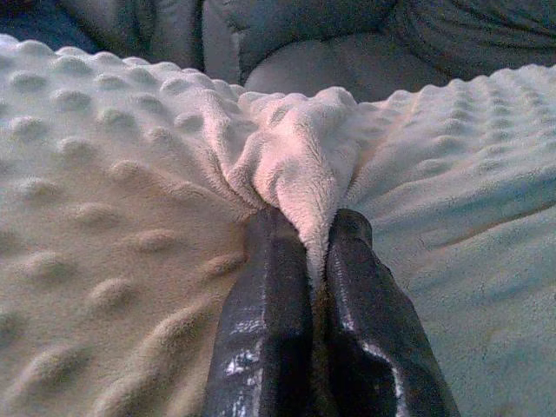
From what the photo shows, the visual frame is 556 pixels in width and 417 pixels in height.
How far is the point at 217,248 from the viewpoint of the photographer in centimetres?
9.8

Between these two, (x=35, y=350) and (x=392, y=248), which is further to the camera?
(x=392, y=248)

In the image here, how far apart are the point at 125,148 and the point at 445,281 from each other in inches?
4.15

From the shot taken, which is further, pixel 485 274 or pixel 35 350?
pixel 485 274

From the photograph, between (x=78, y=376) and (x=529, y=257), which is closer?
(x=78, y=376)

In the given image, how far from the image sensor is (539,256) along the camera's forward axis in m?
0.110

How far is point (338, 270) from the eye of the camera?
69 mm

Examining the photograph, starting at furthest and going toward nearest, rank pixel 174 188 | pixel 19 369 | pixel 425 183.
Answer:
pixel 425 183 > pixel 174 188 > pixel 19 369

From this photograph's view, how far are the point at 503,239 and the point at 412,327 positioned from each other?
7.3 cm

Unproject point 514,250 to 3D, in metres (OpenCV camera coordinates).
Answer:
(0.073, 0.013, 0.111)

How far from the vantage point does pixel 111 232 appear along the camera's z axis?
91 millimetres

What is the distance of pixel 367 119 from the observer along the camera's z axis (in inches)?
6.68

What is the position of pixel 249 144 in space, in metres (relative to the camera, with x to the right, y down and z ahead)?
(-0.010, -0.021, 0.116)

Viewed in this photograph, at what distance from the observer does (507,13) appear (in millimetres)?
795

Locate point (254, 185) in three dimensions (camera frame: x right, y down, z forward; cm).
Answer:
(-0.8, -0.7, 10.7)

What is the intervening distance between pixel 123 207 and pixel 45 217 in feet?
0.060

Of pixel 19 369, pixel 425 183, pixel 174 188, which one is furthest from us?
pixel 425 183

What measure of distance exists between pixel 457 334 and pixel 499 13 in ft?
3.173

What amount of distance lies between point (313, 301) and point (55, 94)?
115mm

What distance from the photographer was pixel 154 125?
12.3 cm

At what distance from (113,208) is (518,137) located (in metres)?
0.169

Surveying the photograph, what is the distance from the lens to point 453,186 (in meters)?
0.125

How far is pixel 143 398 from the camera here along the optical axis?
6.8 centimetres
